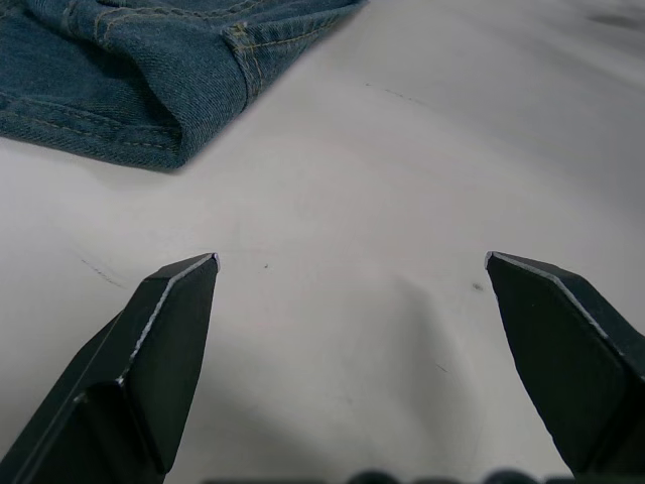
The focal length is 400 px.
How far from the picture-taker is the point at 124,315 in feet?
0.226

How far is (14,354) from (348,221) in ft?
0.351

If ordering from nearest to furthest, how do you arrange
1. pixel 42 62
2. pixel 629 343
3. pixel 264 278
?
pixel 629 343
pixel 264 278
pixel 42 62

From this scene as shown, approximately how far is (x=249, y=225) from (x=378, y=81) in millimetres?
117

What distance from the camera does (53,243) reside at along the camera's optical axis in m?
0.123

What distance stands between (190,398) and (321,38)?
0.206 m

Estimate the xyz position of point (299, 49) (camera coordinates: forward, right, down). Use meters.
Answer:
(0.196, -0.011, -0.096)

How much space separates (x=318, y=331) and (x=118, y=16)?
0.151 meters

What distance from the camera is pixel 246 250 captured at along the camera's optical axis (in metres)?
0.133

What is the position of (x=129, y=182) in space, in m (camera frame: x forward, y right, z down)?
(0.142, -0.069, -0.022)

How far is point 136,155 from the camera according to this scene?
147 millimetres

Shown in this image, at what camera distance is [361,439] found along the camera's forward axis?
104 millimetres

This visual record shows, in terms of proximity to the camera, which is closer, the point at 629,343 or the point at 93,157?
the point at 629,343

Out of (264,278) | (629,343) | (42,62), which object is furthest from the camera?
(42,62)

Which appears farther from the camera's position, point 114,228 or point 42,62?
point 42,62

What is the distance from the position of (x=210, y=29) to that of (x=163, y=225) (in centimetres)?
9.7

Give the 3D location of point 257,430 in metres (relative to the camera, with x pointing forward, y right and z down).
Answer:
(0.100, -0.016, 0.047)

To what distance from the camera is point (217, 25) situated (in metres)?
0.181

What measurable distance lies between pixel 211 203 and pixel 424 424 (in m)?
0.099

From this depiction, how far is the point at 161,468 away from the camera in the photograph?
2.68 inches

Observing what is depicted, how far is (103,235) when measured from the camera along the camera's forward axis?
0.419 ft

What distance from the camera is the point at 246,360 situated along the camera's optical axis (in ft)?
0.363
